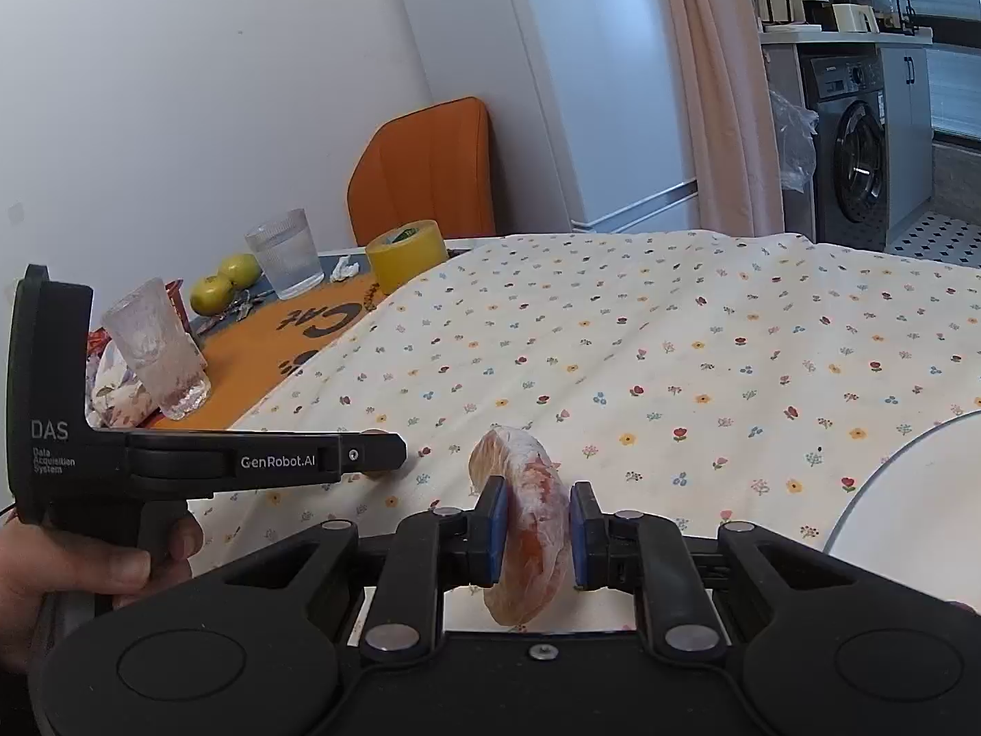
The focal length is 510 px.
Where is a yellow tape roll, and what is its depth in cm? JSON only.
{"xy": [404, 250], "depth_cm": 46.7}
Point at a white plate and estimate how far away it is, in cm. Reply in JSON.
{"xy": [940, 519], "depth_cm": 13.3}
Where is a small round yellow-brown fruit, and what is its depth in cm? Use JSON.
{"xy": [214, 291], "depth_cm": 63.2}
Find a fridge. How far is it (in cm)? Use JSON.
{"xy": [545, 19], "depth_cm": 74.1}
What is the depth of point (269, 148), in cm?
102.1
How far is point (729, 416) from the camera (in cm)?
23.7
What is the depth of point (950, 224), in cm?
176.0
